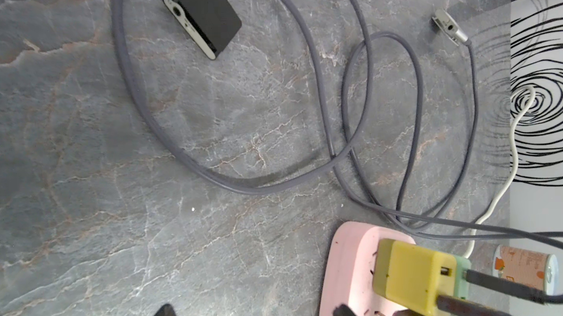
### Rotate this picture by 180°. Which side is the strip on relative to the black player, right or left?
Left

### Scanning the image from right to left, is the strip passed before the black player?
Yes

